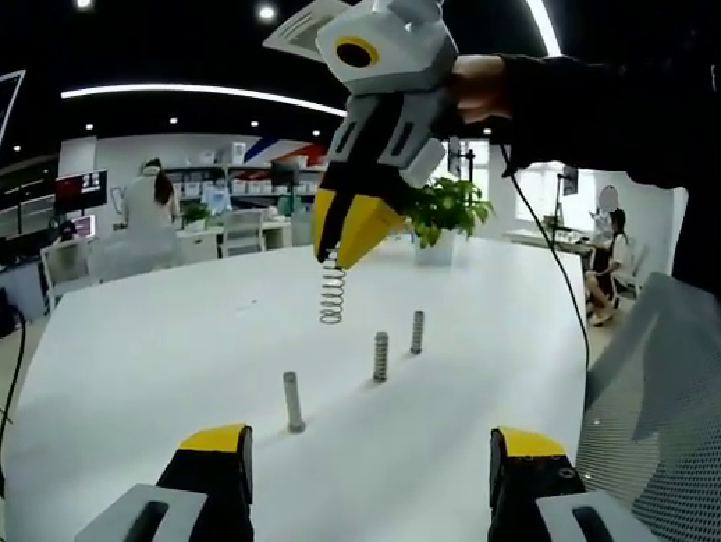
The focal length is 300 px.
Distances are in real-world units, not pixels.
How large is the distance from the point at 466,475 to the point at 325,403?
0.509ft

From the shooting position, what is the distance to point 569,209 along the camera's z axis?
11.800 feet

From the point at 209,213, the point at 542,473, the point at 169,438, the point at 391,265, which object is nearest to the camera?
the point at 542,473

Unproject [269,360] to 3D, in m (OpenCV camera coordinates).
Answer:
(-0.120, 0.114, 0.359)

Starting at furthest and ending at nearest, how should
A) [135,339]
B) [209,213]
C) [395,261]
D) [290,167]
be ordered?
[290,167], [209,213], [395,261], [135,339]

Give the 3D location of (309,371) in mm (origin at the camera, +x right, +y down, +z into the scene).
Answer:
(-62, 119, 336)

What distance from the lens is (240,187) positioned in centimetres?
515.7

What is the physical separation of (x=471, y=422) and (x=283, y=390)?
0.648 feet

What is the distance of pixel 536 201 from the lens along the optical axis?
13.965 ft

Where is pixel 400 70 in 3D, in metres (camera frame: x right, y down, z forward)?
(0.022, -0.125, 0.151)

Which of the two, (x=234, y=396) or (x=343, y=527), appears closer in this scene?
(x=343, y=527)

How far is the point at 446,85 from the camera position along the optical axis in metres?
0.162

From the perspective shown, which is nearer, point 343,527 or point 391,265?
point 343,527

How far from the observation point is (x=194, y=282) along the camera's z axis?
754 millimetres

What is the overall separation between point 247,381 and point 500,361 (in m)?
0.320

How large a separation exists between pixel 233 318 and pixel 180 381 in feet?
0.678

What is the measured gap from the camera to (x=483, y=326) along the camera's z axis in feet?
1.520

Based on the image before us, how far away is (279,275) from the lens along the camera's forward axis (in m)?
0.819

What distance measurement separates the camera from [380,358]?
30.2 cm

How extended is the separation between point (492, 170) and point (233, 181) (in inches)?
191.73

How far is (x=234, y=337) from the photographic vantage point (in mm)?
416

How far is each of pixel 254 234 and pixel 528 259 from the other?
255.2 centimetres

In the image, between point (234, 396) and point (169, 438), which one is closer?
point (169, 438)
